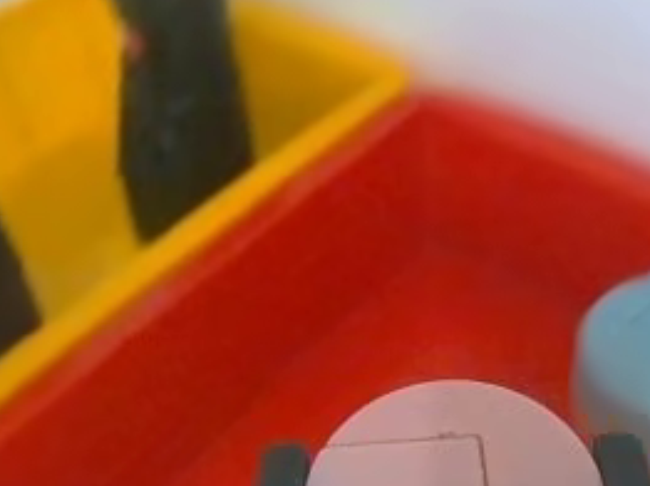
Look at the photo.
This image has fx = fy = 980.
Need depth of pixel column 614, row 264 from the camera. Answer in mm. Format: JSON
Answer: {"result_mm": 325}
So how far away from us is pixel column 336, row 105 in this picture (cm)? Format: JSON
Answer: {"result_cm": 38.3}
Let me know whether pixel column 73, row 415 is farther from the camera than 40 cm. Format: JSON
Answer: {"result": false}
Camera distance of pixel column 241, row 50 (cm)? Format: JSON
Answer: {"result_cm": 40.4}
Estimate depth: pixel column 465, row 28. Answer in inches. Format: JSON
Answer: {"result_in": 14.0}
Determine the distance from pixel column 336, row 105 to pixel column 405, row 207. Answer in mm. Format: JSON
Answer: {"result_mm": 51}
